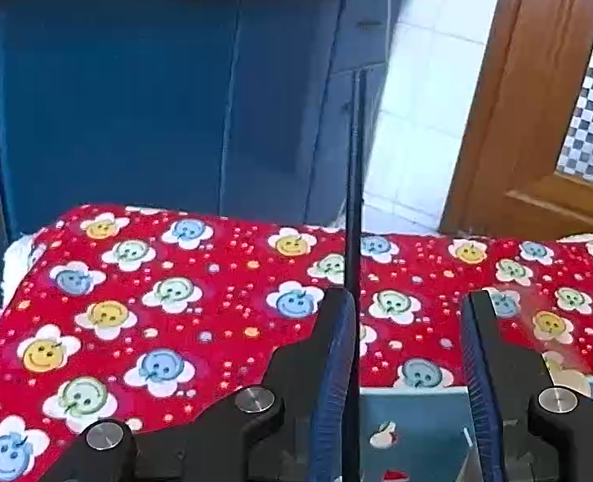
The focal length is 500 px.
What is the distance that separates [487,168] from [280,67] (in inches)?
31.05

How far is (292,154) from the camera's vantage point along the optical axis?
3.934 feet

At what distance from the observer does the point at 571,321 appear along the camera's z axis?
35.6cm

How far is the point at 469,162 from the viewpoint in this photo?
4.865 feet

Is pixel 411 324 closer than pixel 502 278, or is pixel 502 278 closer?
pixel 411 324

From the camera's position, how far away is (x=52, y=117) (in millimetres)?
586

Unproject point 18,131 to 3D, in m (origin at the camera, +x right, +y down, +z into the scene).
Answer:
(-0.352, -0.117, 0.548)

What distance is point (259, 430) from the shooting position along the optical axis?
7.8 centimetres

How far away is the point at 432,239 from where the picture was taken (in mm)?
448

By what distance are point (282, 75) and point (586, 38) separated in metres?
0.860

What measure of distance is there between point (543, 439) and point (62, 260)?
0.355 meters

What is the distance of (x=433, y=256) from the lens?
42.2cm

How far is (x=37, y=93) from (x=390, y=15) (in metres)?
1.095

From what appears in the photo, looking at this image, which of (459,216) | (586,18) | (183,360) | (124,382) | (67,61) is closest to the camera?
(124,382)

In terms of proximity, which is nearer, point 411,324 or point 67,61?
point 411,324

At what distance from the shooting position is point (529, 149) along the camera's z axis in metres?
1.365

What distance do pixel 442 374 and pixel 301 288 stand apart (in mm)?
119

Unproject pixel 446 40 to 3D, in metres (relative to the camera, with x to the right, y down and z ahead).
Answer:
(0.432, -0.594, 1.364)

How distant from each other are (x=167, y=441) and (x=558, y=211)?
1534 mm

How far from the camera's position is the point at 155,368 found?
28.9 centimetres

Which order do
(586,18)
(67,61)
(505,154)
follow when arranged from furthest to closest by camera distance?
(505,154)
(586,18)
(67,61)

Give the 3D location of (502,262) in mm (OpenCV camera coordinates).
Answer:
(180, 22, 419)

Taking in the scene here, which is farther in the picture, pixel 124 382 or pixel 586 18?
pixel 586 18
